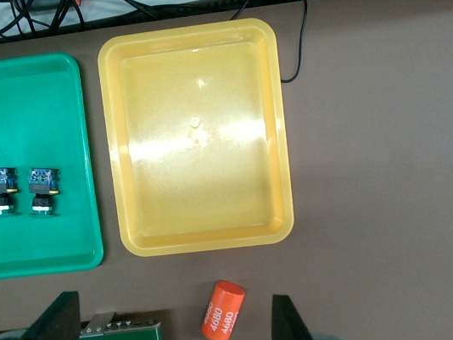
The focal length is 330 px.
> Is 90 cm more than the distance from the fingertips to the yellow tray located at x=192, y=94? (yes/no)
Yes
